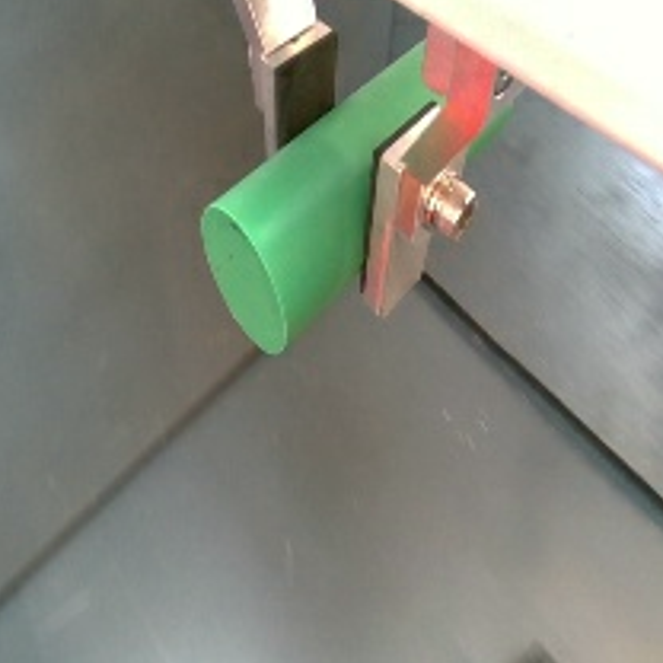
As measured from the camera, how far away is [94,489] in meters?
0.279

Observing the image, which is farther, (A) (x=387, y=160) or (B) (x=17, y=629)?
(B) (x=17, y=629)

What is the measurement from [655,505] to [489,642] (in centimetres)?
13.0

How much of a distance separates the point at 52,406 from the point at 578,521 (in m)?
0.309

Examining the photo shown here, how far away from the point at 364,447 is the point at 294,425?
0.046 m

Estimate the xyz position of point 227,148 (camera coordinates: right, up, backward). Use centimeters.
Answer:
(-6.5, 8.6, -30.8)

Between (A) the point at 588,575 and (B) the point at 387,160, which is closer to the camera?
(B) the point at 387,160

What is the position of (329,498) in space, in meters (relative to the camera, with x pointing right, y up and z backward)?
(-0.001, -0.075, -0.300)

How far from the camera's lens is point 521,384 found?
345mm

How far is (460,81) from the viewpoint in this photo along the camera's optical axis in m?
0.105

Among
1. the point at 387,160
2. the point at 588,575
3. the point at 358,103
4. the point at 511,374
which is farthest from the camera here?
the point at 511,374

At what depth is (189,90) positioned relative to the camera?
0.958 ft

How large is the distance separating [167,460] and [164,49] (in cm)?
18.2

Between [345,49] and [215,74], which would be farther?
[345,49]

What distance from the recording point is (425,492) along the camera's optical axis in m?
0.306

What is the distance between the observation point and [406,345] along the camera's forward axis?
13.83 inches

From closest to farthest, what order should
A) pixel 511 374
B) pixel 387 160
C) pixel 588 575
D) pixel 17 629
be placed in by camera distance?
1. pixel 387 160
2. pixel 17 629
3. pixel 588 575
4. pixel 511 374

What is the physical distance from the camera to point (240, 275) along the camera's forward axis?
5.18 inches

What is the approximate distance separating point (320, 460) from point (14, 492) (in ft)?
0.558

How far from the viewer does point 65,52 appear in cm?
25.4

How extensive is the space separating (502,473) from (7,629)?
0.950 ft

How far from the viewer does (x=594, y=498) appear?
313mm

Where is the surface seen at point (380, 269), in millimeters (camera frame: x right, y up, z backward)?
(13, 12, -135)
